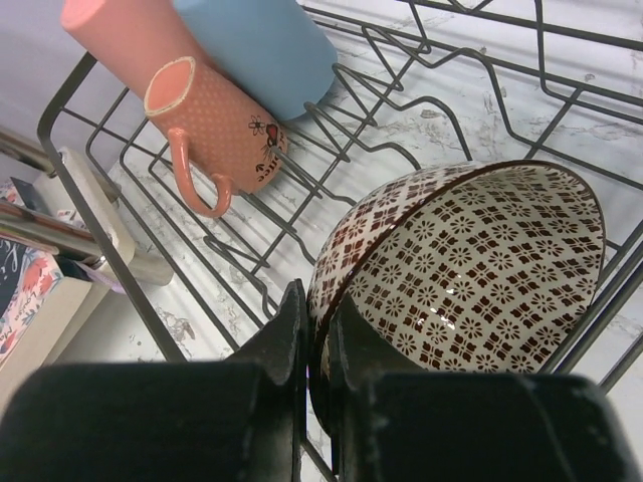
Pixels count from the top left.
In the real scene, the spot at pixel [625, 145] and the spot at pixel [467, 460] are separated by 245 millimeters, point to point.
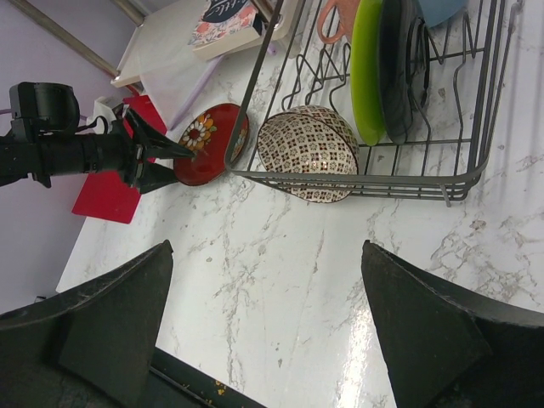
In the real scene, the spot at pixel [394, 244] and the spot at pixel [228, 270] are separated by 224 millimeters, point to point.
